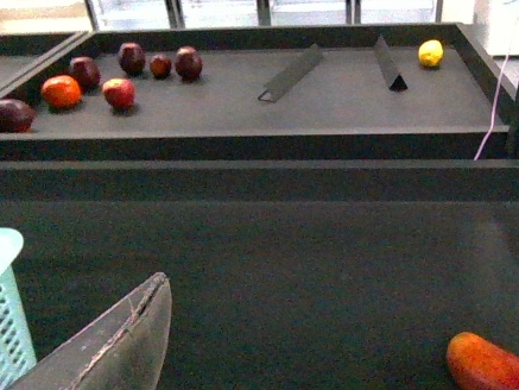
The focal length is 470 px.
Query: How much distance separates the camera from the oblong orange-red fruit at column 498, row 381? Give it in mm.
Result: ~475 millimeters.
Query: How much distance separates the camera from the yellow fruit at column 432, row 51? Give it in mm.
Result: ~1335 millimeters.
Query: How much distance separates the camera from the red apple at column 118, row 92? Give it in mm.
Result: ~1147 millimeters.
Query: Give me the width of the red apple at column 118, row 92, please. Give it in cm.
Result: ~7.2 centimeters.
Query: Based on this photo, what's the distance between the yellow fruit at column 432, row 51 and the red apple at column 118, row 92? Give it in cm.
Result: ~84.4 centimeters.
